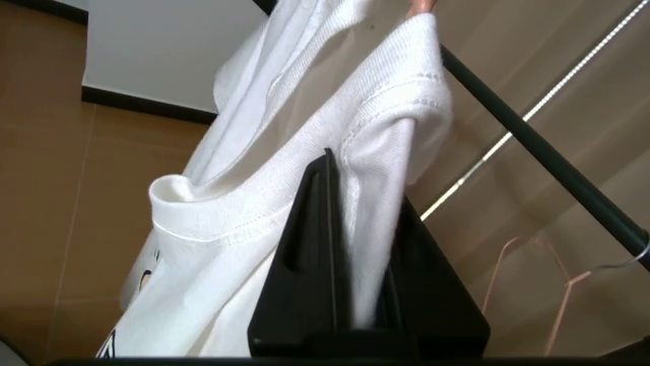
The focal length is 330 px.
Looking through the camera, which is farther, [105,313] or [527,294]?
[105,313]

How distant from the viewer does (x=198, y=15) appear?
151.5 cm

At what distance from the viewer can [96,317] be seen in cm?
103.0

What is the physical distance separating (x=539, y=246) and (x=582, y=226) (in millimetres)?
81

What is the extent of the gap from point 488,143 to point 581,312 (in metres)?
0.346

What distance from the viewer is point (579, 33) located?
22.10 inches

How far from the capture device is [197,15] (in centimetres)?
151.4

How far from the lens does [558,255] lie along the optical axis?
0.579 meters

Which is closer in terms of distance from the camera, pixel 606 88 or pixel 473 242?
pixel 606 88

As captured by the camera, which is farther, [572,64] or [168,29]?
[168,29]

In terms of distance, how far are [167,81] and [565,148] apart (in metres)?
1.744

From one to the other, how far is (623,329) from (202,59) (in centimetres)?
180.2

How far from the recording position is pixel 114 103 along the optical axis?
5.472ft

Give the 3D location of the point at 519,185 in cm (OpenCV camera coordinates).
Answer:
(38.6, 0.6, 64.0)

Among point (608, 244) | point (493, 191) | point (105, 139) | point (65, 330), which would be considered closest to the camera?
point (608, 244)

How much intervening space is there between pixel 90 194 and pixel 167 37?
805 mm

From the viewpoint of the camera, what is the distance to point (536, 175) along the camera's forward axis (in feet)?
2.015

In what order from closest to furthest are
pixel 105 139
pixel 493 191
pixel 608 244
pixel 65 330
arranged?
pixel 608 244 < pixel 493 191 < pixel 65 330 < pixel 105 139

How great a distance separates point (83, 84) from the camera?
5.282ft

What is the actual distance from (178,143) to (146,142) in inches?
6.15

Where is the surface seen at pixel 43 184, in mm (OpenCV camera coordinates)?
(-1049, 7, 1218)

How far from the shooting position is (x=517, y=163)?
0.644 meters

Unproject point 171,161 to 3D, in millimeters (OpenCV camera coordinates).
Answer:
(-761, -108, 1644)
